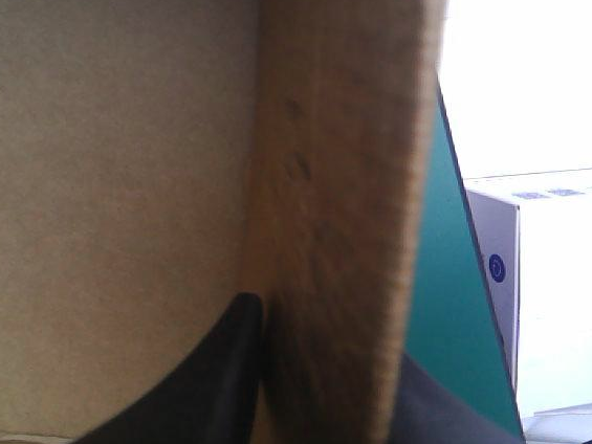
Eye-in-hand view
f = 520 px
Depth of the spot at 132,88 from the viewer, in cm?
15.6 centimeters.
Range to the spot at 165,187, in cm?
16.5 centimeters.
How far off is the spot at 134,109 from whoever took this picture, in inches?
6.2 inches.
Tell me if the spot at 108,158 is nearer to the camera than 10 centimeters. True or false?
False.
